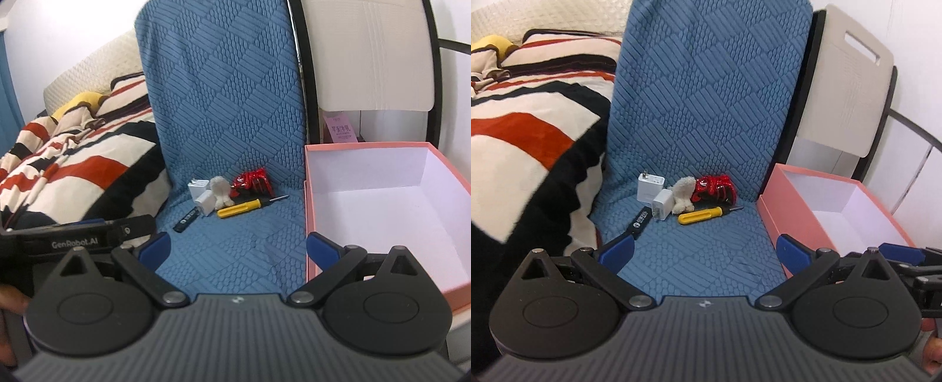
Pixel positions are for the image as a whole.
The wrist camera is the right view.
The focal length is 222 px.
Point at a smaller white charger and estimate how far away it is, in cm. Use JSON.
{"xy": [662, 208], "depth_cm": 39.6}
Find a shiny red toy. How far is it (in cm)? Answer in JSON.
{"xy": [714, 189], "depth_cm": 45.1}
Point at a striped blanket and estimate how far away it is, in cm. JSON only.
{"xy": [530, 118], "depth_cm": 25.4}
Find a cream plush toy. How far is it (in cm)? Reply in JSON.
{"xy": [683, 196], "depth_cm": 42.4}
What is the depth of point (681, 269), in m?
0.330
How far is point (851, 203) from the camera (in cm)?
55.2
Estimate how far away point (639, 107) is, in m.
0.399
